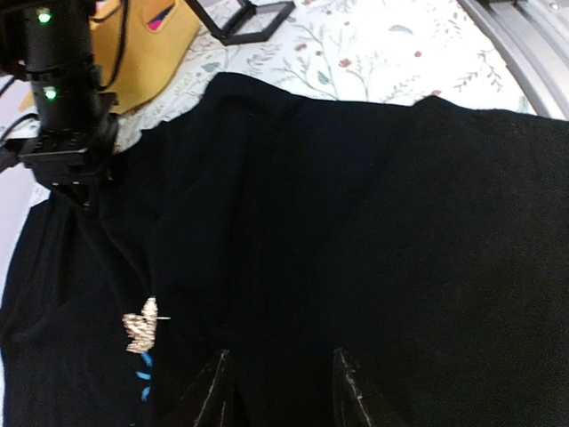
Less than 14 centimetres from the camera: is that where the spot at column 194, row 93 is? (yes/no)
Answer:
No
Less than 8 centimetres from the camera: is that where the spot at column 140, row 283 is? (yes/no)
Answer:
No
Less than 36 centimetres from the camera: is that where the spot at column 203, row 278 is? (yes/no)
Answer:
Yes
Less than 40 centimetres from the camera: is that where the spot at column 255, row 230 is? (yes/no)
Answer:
Yes
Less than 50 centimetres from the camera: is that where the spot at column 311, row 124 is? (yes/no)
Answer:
Yes
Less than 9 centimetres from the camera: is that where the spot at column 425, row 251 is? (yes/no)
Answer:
No
